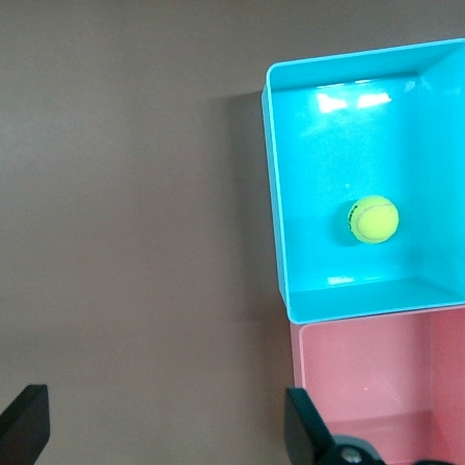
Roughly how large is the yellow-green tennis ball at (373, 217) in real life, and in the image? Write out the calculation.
Actual size ≈ 6.6 cm
Opposite edges: (373, 195), (373, 243)
Size in pixels = 243 - 195 = 48 px
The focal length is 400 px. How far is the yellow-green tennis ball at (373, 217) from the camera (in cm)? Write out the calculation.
Distance from the camera = focal length * actual size / size in pixels = 400 * 6.6 / 48 = 55.0 cm
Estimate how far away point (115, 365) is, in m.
0.634
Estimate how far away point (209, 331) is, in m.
0.624
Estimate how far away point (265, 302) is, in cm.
61.6
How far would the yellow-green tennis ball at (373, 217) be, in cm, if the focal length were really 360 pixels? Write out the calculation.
Distance from the camera = focal length * actual size / size in pixels = 360 * 6.6 / 48 = 49.5 cm
